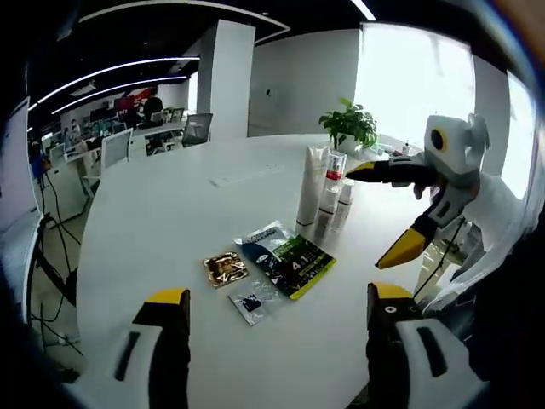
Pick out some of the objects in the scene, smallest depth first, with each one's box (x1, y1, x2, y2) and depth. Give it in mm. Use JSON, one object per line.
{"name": "gold square sachet", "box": [203, 251, 249, 288], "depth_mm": 277}
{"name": "small clear bottle", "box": [319, 151, 347, 212], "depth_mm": 284}
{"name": "black green snack packet", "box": [235, 221, 336, 300], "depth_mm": 294}
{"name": "small clear bottle", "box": [314, 189, 340, 244], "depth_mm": 300}
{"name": "small clear bottle", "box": [330, 179, 354, 232], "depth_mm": 326}
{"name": "white power strip", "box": [209, 164, 285, 188], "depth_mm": 551}
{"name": "green potted plant", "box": [318, 98, 377, 154], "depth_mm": 952}
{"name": "black office chair", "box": [181, 113, 213, 147], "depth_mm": 1959}
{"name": "white office chair", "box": [150, 111, 167, 124], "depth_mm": 2527}
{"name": "black office chair", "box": [169, 107, 185, 123], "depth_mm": 2859}

